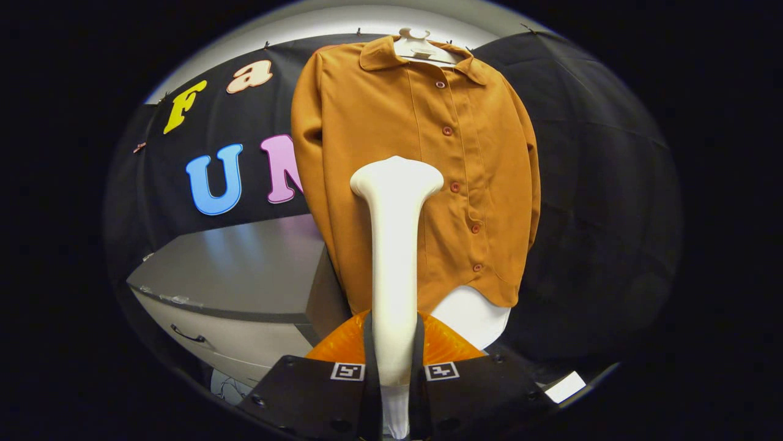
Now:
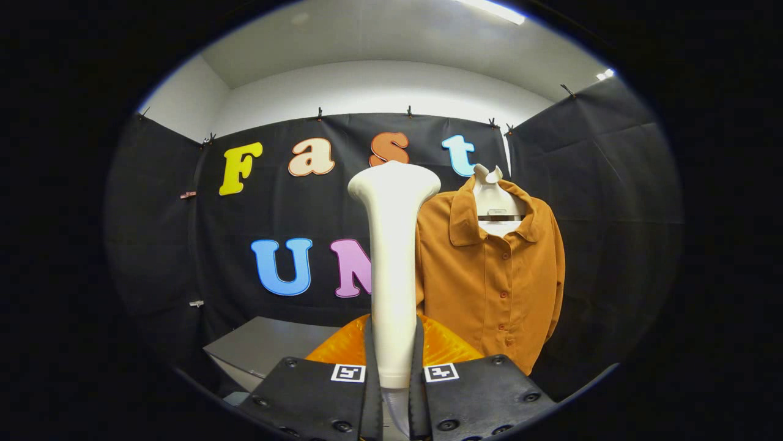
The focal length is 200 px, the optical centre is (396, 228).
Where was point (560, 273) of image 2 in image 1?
[528, 135]
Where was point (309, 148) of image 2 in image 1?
[250, 69]
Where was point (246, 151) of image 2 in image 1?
[192, 90]
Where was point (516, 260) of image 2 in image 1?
[458, 95]
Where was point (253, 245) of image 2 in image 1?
[188, 167]
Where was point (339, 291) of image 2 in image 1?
[271, 196]
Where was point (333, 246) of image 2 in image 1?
[263, 145]
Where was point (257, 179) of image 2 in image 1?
[197, 107]
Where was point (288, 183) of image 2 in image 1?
[224, 101]
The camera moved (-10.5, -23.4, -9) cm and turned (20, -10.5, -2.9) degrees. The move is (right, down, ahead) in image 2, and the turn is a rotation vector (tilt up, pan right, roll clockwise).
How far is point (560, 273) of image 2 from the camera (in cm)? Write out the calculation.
Same point in image 1: (528, 135)
Lens distortion: too large to triangulate
Estimated depth: about 39.3 cm
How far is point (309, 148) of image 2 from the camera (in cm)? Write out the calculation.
Same point in image 1: (250, 69)
Lens distortion: too large to triangulate
Estimated depth: about 88.3 cm
